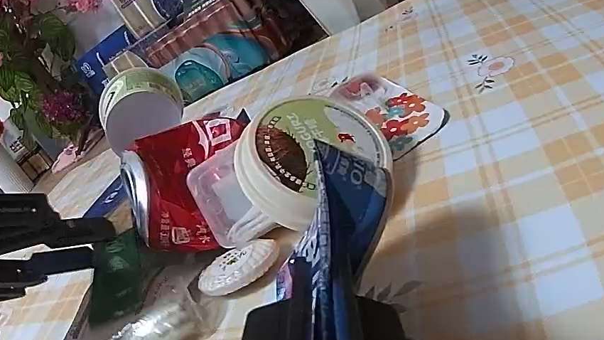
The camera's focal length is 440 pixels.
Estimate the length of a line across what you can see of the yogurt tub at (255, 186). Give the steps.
Physical size ~ 11.5 cm
Opposite edges: (207, 221), (362, 115)
Size in the image = sqrt((362 - 207)**2 + (221 - 115)**2) = 188 px
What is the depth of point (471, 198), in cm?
21.2
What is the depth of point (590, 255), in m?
0.15
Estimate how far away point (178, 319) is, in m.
0.22
